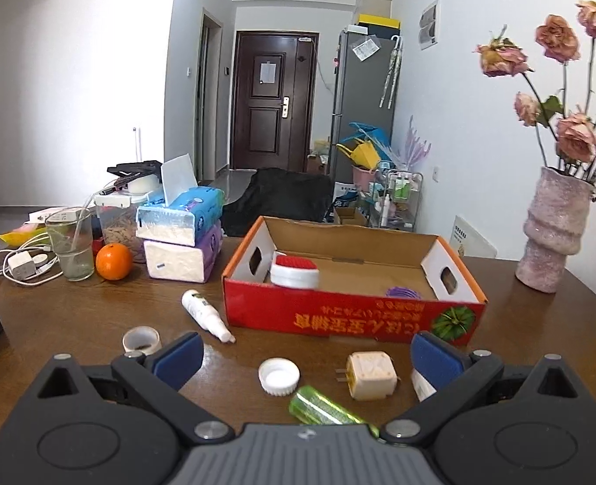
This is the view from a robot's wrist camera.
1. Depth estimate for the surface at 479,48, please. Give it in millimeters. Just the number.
345
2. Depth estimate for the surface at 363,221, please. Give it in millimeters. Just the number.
2358
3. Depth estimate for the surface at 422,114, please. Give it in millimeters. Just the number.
2099
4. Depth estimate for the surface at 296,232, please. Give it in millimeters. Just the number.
591
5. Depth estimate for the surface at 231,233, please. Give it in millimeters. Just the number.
1615
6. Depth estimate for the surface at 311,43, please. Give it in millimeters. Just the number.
4087
